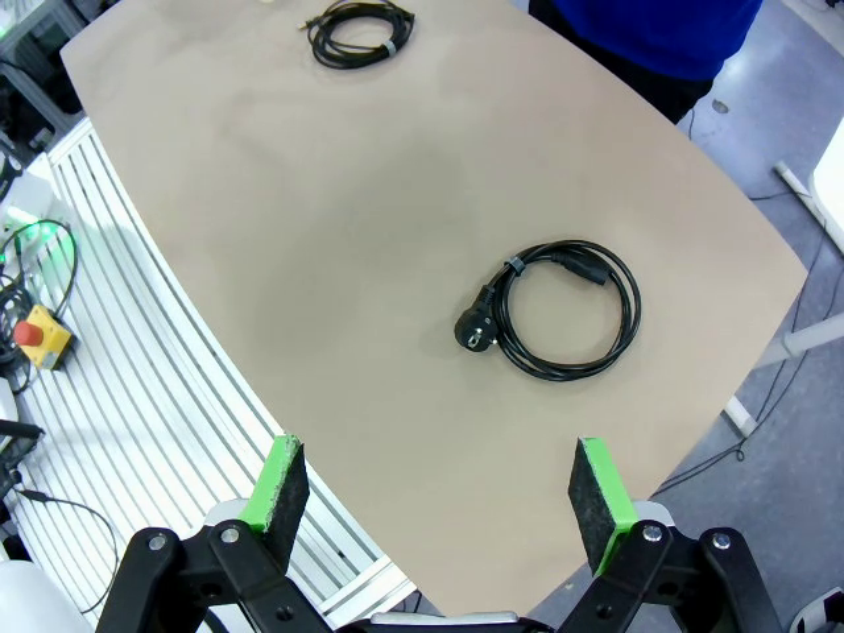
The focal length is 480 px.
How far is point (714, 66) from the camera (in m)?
0.567
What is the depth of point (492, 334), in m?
0.440
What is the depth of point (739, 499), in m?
1.218
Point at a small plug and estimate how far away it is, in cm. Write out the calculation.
Location: (476, 329)
Opposite edges: (468, 310), (497, 333)
Size in the image = √((497 − 468)² + (333 − 310)²) = 37 px
Physical size ≈ 3.4 cm
Depth = focal length × physical size ÷ size in the image = 480 × 3.4 ÷ 37 = 44.1 cm
